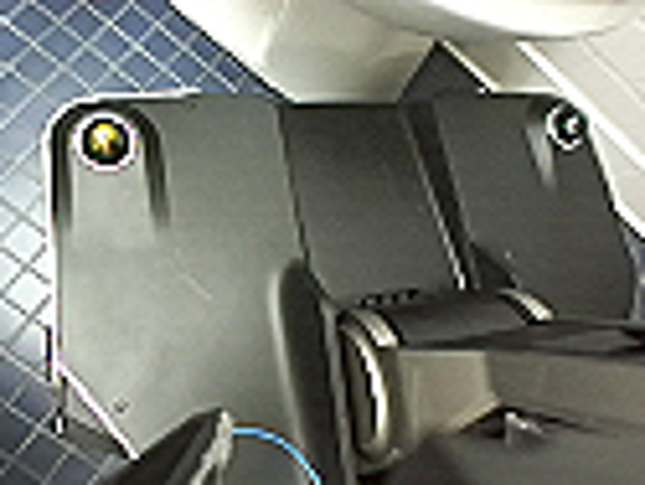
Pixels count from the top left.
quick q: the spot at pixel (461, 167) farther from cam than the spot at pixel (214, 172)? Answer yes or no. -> Yes.
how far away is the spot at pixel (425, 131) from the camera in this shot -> 0.567 m.
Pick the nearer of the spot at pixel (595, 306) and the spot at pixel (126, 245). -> The spot at pixel (126, 245).
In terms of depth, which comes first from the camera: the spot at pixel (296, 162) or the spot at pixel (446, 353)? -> The spot at pixel (446, 353).
